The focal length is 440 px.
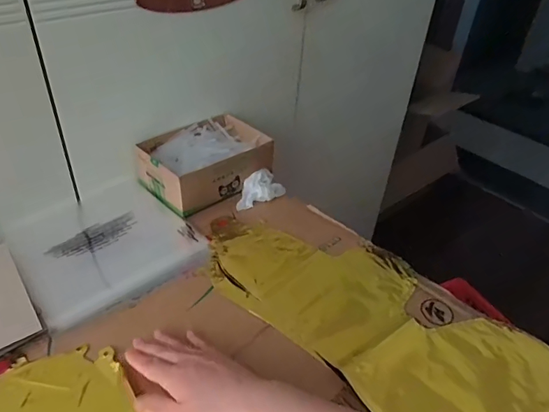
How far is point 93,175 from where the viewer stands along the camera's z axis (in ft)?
2.26

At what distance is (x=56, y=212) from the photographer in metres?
0.68

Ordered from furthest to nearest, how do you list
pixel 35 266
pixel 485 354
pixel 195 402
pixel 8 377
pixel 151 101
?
pixel 151 101 > pixel 35 266 > pixel 485 354 > pixel 8 377 > pixel 195 402

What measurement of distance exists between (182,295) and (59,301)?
0.25 meters

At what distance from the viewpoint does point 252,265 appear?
1.846 ft

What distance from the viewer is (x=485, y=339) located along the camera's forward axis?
1.684 feet

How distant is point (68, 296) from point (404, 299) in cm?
49.4

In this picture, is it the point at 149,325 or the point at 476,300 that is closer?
the point at 149,325

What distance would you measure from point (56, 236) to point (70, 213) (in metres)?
0.04

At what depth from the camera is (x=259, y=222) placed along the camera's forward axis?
2.106 ft

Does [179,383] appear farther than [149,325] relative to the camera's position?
No

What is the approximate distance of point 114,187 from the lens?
70.7 cm

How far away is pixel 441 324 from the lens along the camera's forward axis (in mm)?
526

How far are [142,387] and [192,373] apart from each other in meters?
0.07

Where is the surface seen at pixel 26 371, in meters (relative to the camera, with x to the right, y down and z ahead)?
(-0.249, 0.166, 0.436)

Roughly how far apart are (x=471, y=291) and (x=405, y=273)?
433 mm

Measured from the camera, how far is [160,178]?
629 mm

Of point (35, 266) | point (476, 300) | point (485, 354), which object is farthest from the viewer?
point (476, 300)

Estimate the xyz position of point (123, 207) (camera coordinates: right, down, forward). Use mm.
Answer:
(-251, 2, 714)

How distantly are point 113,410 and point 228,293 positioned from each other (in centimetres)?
17.8

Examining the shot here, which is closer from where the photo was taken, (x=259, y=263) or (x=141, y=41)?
(x=259, y=263)

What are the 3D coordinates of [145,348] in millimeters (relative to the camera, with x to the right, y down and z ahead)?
(-129, 143, 437)

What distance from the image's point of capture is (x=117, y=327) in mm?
487
